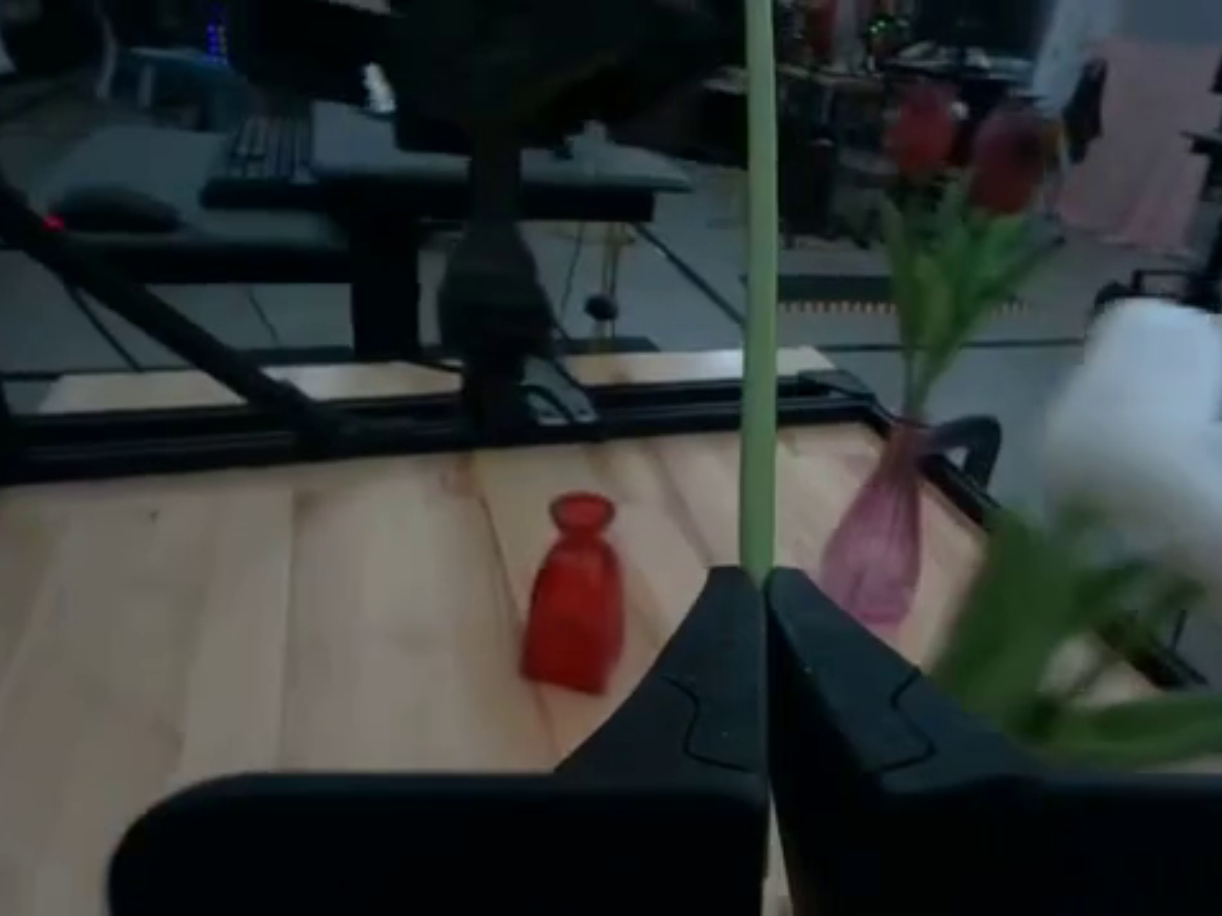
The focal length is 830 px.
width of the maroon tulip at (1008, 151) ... 3 cm
